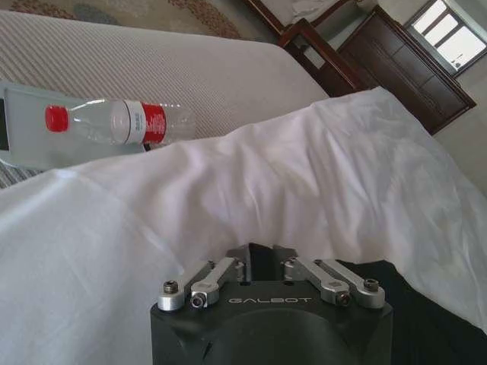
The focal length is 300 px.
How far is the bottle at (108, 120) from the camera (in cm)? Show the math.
True span ≈ 21.1 cm
Opposite edges: (45, 118), (194, 125)
Span in the image = √((194 - 45)² + (125 - 118)²) = 149 px
Depth = focal length × true span / span in the image = 300 × 21.1 / 149 = 42.5 cm
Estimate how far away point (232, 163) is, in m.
0.28
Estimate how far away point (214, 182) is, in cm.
24.7
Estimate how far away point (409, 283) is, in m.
0.37
